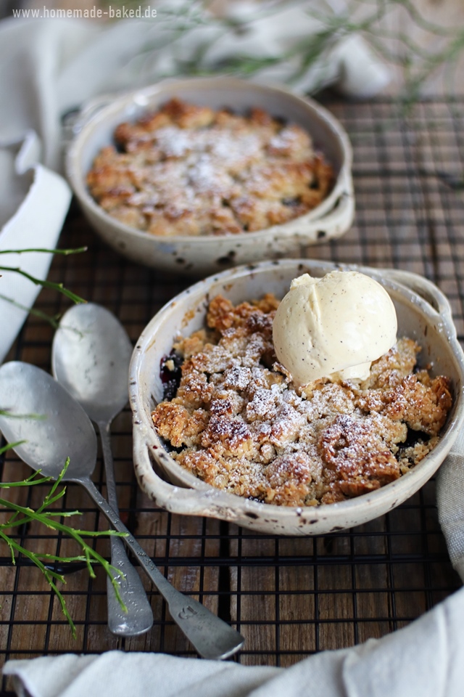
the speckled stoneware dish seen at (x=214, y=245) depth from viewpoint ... 469 mm
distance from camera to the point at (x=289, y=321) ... 404 mm
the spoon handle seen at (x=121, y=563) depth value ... 397 mm
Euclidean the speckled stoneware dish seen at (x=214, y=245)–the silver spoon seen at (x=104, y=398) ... 90 mm
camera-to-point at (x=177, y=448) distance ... 405 mm
